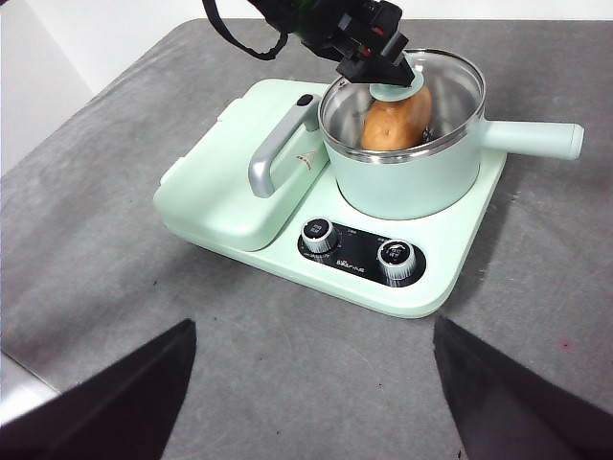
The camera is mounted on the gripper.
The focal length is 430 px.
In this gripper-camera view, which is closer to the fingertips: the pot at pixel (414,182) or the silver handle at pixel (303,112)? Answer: pot
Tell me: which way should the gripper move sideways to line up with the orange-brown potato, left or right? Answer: right
